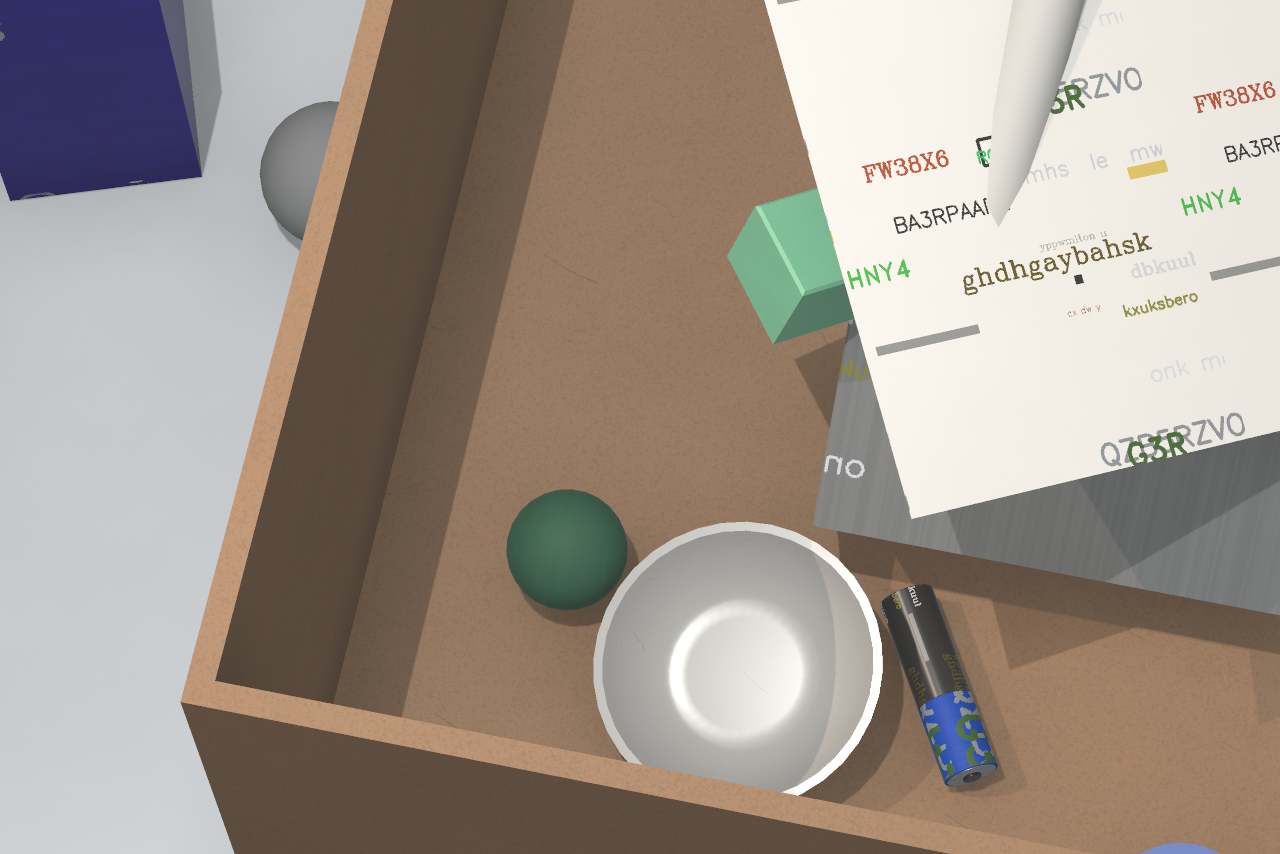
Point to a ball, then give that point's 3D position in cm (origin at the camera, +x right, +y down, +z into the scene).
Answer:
(567, 549), at (-2.3, 4.0, 124.1)

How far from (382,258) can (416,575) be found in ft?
0.449

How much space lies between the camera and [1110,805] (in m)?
1.247

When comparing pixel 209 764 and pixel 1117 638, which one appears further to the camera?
pixel 1117 638

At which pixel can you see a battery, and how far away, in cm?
[938,685], 124.4 cm

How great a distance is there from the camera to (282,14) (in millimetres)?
1363

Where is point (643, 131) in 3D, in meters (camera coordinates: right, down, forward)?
(0.001, -0.104, 1.342)

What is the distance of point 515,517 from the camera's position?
1.286 metres

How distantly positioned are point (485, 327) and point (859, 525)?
160mm

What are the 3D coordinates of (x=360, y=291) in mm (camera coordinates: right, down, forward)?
(-84, -41, 1157)

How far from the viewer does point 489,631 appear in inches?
50.03

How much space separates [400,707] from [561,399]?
122 mm

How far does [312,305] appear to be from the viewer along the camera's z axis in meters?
1.078

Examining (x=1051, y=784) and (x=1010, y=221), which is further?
(x=1051, y=784)

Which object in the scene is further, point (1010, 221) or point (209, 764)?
point (1010, 221)

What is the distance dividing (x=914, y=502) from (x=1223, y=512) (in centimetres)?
12.7

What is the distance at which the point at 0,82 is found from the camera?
125.5 centimetres

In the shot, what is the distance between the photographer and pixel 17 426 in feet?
4.273

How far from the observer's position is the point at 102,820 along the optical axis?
1.249 meters
